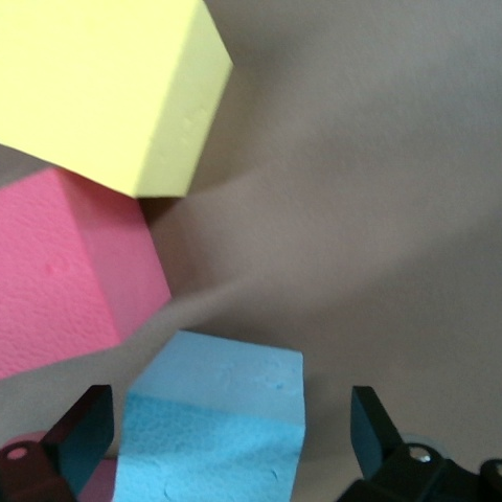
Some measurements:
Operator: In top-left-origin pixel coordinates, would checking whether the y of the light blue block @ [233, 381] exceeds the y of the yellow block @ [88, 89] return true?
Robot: yes
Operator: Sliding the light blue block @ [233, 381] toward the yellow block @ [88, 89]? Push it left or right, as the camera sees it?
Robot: left
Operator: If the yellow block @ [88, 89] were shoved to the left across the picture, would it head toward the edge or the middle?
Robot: the edge
